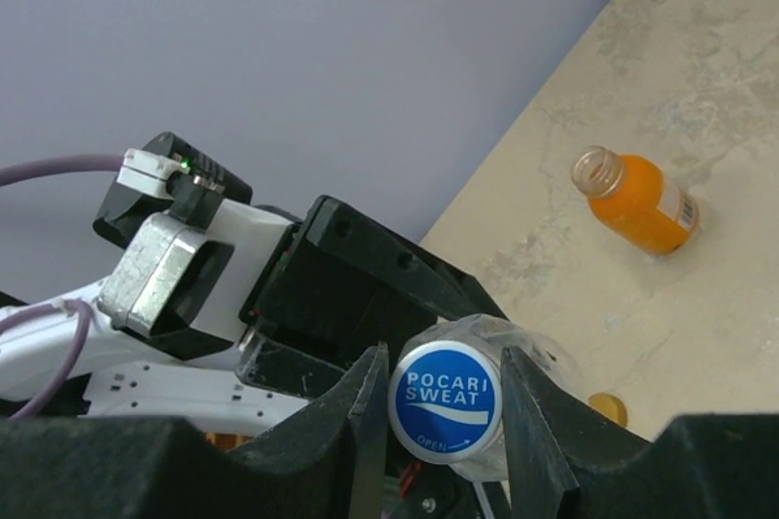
In terms of the image's left and right, which way does the orange bottle go to reach the blue cap at (444, 388)?
Answer: left
with the blue cap at (444, 388) as reference, is the orange bottle up or down in the image
Answer: up
If the robot picked up the orange bottle and carried it to the blue cap at (444, 388), would that object end up farther from the camera or closer to it than where it started?
Answer: closer
Is the orange bottle wider than a width of 2.6 centimetres? (yes/no)
Answer: yes
